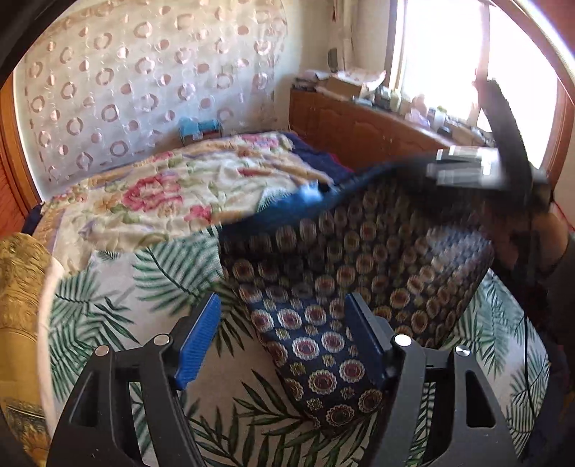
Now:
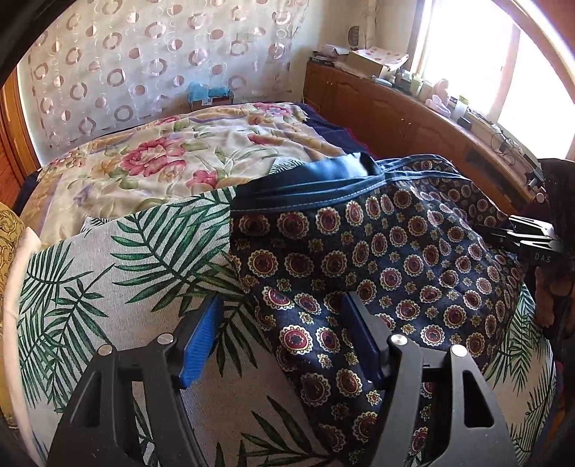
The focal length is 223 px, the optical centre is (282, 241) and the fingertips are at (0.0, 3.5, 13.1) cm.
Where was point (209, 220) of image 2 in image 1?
[207, 249]
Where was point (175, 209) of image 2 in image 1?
[180, 243]
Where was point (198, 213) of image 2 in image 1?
[198, 245]
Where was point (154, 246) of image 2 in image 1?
[167, 270]
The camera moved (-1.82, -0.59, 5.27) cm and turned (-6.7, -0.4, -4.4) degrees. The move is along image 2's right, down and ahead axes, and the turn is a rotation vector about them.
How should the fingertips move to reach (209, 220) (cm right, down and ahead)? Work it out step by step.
Match in image 1: (207, 249)
Lens distortion: small
Without the rotation = (207, 249) rotated by (6.7, 0.4, 4.4) degrees = (209, 217)
Parallax in y = 217 - 220 = -3 px, too small to triangulate
Estimated depth ≈ 15.3 cm
Right of the camera ≈ -5.2 cm
Down from the camera ≈ -1.5 cm
From the fingertips = (right, down, depth) - fingertips = (-5.2, -1.5, 15.3) - (0.0, 3.5, 13.1) = (-5.2, -5.0, 2.2) cm
Between the fingers? no
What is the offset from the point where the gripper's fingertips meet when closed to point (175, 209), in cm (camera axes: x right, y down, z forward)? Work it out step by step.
Match in image 1: (180, 243)
Lens distortion: small
Without the rotation = (180, 243) rotated by (6.7, 0.4, 4.4) degrees = (182, 209)
Parallax in x = 182 - 175 = 7 px, too small to triangulate
Estimated depth ≈ 15.7 cm
Right of the camera ≈ -8.3 cm
Down from the camera ≈ -2.5 cm
From the fingertips = (right, down, depth) - fingertips = (-8.3, -2.5, 15.7) - (0.0, 3.5, 13.1) = (-8.3, -6.0, 2.6) cm
Between the fingers? no
